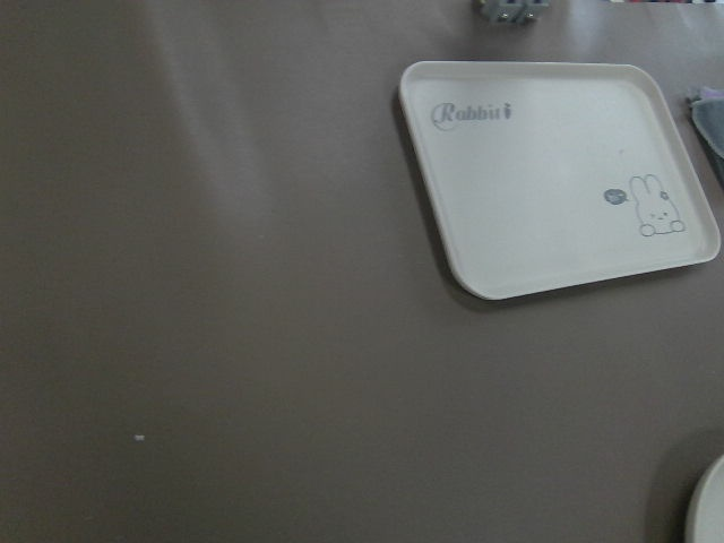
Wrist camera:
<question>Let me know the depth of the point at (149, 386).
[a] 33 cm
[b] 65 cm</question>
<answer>a</answer>
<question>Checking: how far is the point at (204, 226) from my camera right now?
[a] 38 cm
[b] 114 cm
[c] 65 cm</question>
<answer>a</answer>
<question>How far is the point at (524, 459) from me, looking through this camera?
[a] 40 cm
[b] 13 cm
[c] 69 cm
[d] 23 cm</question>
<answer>a</answer>
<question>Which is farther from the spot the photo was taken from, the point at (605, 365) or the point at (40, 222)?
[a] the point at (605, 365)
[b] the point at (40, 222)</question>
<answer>a</answer>
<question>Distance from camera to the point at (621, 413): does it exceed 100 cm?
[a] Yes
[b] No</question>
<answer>b</answer>
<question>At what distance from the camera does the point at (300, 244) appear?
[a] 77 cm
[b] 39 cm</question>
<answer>b</answer>
